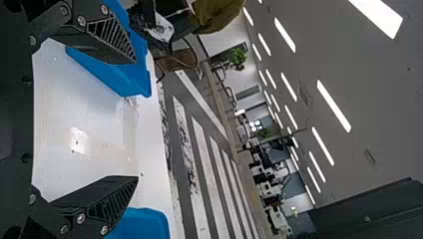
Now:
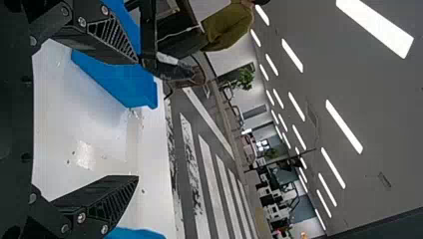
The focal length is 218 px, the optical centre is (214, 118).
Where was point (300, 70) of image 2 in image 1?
[293, 50]
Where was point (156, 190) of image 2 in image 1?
[153, 173]
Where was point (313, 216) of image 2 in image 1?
[304, 192]
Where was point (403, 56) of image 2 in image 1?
[392, 36]
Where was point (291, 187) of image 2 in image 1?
[283, 165]
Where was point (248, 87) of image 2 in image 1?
[241, 67]
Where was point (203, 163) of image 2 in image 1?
[197, 145]
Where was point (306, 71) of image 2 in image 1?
[299, 51]
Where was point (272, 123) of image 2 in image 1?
[265, 104]
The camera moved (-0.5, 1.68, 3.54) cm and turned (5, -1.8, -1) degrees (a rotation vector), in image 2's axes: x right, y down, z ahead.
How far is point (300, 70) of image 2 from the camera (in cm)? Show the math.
Same point in image 1: (293, 50)
Lens distortion: small
Corrected for the turn = (293, 50) rotated by (-5, 1.8, 1) degrees = (300, 71)
Disparity in y = 71 − 70 = 1 px, too small to triangulate
Estimated depth ≈ 563.0 cm
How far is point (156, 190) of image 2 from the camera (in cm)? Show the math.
Same point in image 1: (153, 173)
Lens distortion: small
Corrected for the turn = (153, 173) rotated by (-5, 1.8, 1) degrees = (158, 192)
Disparity in x = 158 − 156 = 2 px, too small to triangulate
Estimated depth ≈ 55.7 cm
